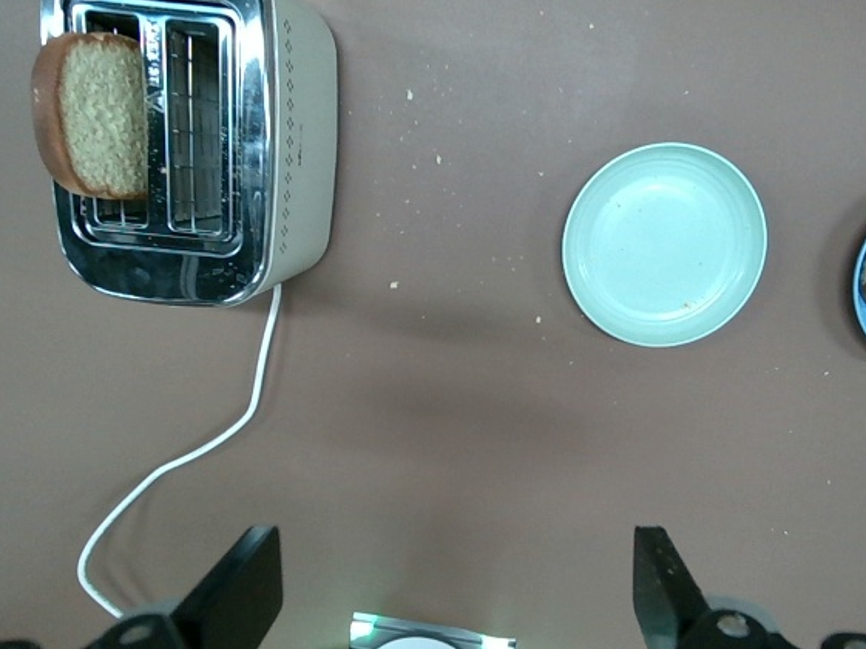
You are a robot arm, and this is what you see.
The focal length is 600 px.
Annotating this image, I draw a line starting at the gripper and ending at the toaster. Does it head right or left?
Left.
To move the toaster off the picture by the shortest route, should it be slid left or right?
Left.
